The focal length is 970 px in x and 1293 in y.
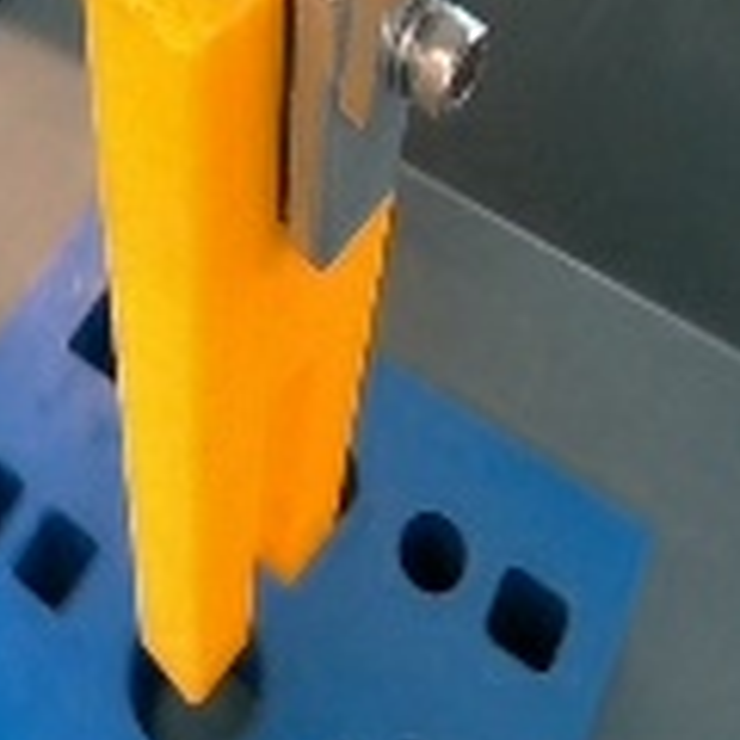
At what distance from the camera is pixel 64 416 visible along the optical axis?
33.0 centimetres

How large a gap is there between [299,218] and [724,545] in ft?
0.950

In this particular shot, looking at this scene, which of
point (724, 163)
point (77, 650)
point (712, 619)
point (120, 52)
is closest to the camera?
point (120, 52)

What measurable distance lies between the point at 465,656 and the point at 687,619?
10.8 centimetres

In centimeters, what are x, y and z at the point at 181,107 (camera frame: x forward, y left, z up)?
(11.9, 2.4, 2.5)

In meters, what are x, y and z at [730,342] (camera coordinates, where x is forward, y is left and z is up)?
(0.429, -0.148, 0.009)

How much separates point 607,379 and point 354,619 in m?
0.160

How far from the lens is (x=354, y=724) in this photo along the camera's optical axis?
293 mm

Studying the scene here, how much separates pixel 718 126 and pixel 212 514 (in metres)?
0.277

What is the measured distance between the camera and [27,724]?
0.925 ft

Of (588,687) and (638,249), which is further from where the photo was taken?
(638,249)

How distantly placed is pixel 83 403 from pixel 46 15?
0.760ft

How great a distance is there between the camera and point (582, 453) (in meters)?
0.401

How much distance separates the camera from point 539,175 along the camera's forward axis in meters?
0.437

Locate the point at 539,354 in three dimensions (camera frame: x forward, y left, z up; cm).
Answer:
(42.0, -6.9, 0.5)

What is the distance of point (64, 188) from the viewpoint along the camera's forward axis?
44.0 cm

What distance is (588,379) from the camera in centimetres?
41.7

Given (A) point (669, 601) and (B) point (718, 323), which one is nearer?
(A) point (669, 601)

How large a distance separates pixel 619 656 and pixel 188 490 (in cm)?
23.0

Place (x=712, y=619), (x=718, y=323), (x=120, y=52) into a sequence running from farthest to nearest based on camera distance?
(x=718, y=323) > (x=712, y=619) > (x=120, y=52)

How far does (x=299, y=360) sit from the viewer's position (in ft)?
0.607

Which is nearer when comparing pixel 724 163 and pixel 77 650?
pixel 77 650

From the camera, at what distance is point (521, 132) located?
432mm
